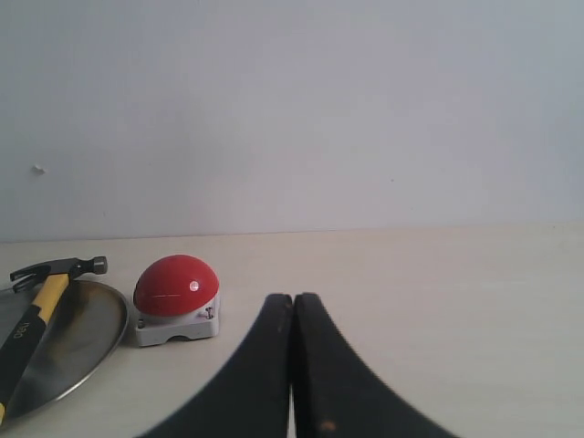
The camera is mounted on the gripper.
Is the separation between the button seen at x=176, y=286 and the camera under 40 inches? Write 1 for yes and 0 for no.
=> 1
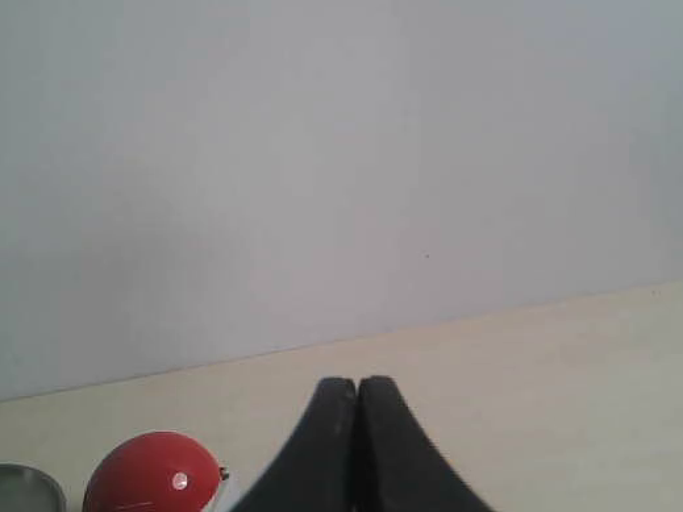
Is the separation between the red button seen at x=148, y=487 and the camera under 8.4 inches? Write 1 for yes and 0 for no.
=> 0
